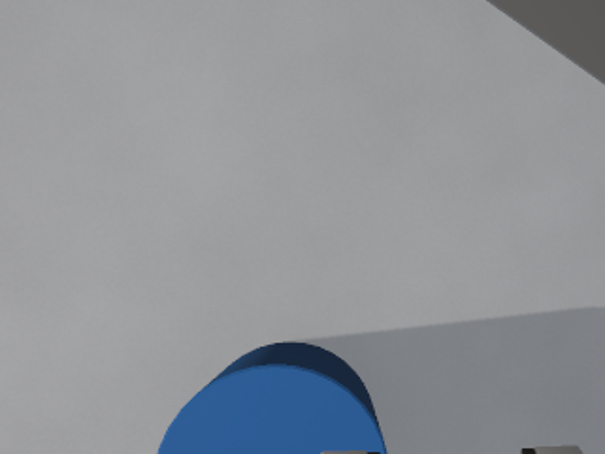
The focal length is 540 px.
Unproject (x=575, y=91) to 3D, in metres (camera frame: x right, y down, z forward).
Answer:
(0.074, -0.037, 0.138)

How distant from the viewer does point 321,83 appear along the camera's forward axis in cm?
14.2

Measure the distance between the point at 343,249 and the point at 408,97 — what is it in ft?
0.14

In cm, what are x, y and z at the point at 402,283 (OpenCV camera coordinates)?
(2.6, 1.5, 13.6)

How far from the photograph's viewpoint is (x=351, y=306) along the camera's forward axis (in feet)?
0.45

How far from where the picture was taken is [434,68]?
14.1cm

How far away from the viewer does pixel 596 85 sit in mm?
138

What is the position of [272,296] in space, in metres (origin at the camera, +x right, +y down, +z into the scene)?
(-0.007, 0.018, 0.138)

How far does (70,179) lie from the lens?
14.3 centimetres

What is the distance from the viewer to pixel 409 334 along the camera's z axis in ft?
0.44

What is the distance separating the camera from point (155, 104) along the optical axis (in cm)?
14.4

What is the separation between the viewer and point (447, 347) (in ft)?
0.44

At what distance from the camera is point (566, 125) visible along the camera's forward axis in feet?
0.45
